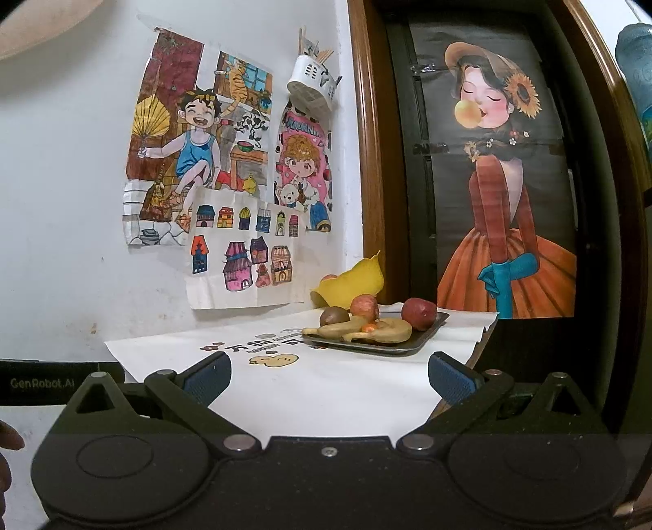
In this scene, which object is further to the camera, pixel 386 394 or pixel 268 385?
pixel 268 385

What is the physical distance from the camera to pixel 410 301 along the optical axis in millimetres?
562

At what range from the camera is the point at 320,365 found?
395 mm

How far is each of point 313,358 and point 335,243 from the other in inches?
24.20

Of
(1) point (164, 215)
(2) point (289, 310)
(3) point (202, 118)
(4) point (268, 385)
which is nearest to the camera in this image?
(4) point (268, 385)

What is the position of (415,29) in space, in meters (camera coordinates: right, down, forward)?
(0.407, -1.191, 1.037)

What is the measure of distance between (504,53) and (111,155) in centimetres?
151.3

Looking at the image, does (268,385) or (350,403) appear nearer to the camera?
(350,403)

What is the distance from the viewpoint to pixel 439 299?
1.115 metres

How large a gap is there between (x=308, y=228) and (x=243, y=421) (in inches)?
27.52

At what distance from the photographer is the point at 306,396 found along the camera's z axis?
297 mm

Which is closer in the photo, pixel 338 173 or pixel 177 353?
pixel 177 353

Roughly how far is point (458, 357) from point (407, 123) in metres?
1.044

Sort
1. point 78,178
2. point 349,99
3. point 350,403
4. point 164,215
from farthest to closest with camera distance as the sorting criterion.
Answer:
point 349,99 > point 164,215 > point 78,178 > point 350,403

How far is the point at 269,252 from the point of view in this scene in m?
0.751

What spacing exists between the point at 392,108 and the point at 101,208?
1084 millimetres

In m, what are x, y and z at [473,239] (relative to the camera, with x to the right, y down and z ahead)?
(0.542, -0.155, 1.052)

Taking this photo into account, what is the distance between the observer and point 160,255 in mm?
522

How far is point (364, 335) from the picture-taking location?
0.469 meters

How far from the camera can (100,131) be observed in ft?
1.275

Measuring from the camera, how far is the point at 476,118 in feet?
3.292

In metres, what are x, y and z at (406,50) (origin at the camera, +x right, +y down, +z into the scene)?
(0.353, -1.050, 1.069)

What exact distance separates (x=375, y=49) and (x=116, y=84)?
1011 mm
